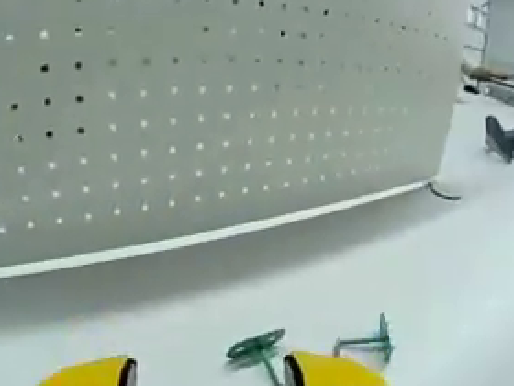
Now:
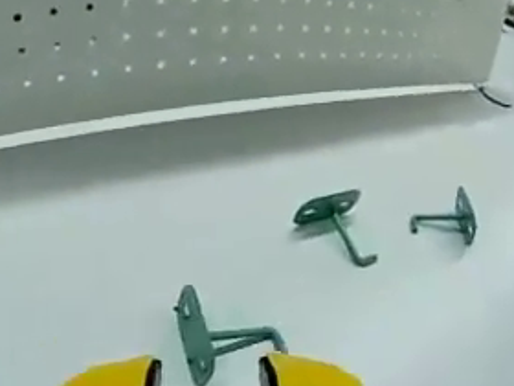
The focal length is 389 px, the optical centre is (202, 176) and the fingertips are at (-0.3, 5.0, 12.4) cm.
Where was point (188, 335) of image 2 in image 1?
out of view
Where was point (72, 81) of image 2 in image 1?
[43, 219]
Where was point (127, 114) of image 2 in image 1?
[94, 248]
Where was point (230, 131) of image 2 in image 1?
[188, 264]
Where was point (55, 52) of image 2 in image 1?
[27, 193]
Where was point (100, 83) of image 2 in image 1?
[69, 221]
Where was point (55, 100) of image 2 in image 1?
[29, 236]
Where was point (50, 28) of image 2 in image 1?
[20, 170]
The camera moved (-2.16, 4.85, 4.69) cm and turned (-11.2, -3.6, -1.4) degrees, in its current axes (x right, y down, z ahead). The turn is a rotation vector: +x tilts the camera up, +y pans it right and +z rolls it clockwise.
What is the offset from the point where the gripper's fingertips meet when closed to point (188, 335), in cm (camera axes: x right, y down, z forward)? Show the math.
Same point in image 1: out of view, so can't triangulate
Depth by eye: about 14.8 cm
Right of the camera: about -0.6 cm
Down from the camera: about 6.4 cm
Offset = (right, down, depth) - fingertips = (-0.6, 6.4, 14.8) - (-0.3, 5.0, 12.4) = (-0.3, 1.4, 2.4) cm
Is that point where the fingertips would close? no
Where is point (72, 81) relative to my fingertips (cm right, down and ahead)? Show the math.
Same point in image 1: (43, 219)
Lens distortion: too large to triangulate
Depth by eye: about 27.4 cm
Right of the camera: about -9.8 cm
Down from the camera: about -7.1 cm
Offset = (right, down, depth) - fingertips = (-9.8, -7.1, 27.4) - (-0.3, 5.0, 12.4) = (-9.5, -12.1, 15.0) cm
Is that point where the fingertips would close? no
